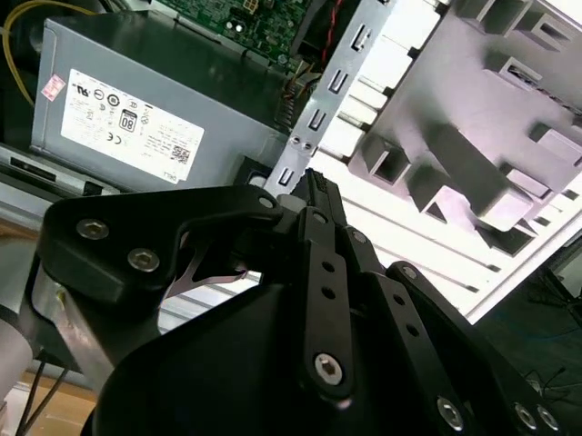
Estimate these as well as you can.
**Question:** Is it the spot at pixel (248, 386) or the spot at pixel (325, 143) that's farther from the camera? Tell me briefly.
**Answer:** Probably the spot at pixel (325, 143).

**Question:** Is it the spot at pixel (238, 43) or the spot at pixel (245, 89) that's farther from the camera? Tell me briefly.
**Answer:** Probably the spot at pixel (238, 43).

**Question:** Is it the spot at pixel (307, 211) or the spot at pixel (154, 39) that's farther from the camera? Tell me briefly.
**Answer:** Probably the spot at pixel (154, 39).

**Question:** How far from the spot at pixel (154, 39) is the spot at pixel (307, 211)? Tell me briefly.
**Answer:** 7.5 inches or so.

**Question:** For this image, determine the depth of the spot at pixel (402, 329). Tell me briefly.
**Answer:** Depth: 3.3 inches.

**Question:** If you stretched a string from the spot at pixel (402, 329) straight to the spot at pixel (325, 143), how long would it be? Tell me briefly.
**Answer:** Best guess: 12.1 inches.

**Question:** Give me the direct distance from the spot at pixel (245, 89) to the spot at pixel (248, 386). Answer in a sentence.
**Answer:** It comes to 8.5 inches.

